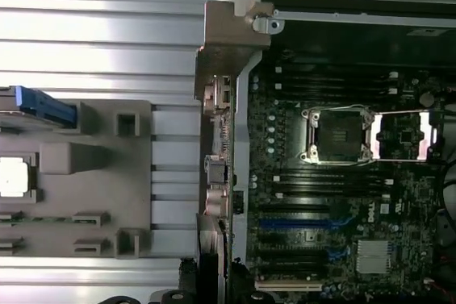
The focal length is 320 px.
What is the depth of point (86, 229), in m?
0.416
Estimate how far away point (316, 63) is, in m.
0.402
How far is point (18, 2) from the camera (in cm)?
40.7
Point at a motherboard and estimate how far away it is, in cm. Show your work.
Pixel: (347, 137)
Opposite edges: (332, 297), (350, 65)
Span in the image = sqrt((350 - 332)^2 + (297 - 65)^2) = 233 px
Physical span: about 30.6 cm
Distance = focal length * physical span / span in the image = 320 * 30.6 / 233 = 42.0 cm
